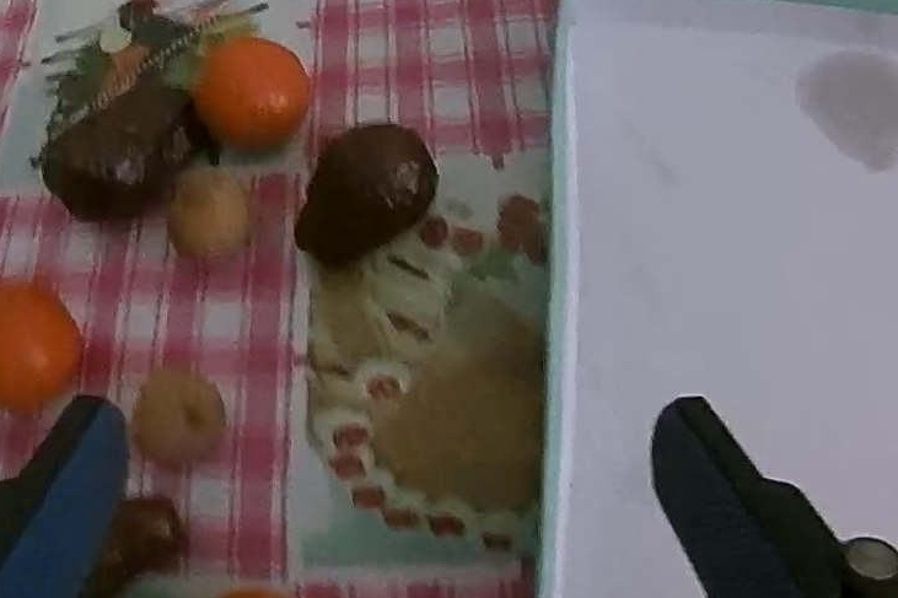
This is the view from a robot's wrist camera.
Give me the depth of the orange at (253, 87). 22.2 cm
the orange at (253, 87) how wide 3.5 cm
